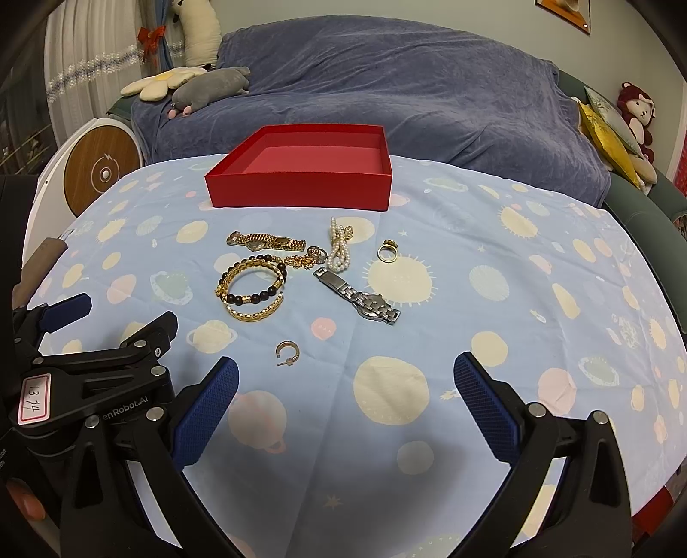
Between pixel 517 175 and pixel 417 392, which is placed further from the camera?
pixel 517 175

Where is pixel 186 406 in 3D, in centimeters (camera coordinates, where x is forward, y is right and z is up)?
(6.6, -5.0, -4.1)

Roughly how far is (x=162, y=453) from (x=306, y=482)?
11.4 cm

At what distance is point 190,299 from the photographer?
0.720 ft

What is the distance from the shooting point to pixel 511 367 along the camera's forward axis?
0.18 meters

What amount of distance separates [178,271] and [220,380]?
209 mm

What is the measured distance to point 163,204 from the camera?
345 millimetres

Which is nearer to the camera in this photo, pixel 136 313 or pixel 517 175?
pixel 136 313

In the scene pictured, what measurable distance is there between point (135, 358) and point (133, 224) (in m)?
0.35

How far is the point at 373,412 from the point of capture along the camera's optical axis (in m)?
0.16

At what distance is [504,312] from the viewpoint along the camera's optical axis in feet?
0.70

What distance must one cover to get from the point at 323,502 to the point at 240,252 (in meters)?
0.24

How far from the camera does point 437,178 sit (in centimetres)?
38.1

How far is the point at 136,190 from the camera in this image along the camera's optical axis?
40.0 cm

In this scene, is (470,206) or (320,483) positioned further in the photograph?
(470,206)

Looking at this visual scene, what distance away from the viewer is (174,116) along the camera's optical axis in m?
0.89

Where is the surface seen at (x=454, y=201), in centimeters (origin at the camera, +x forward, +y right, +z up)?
(33.2, 15.2, 10.6)

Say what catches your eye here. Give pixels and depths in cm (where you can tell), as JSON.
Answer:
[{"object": "silver watch", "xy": [359, 296], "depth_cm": 21.9}, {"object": "small hoop earring", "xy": [286, 350]}, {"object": "pearl strand", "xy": [339, 249]}, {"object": "dark bead bracelet", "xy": [253, 296]}, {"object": "gold ring", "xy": [387, 252]}, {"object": "gold watch", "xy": [266, 241], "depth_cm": 27.2}]
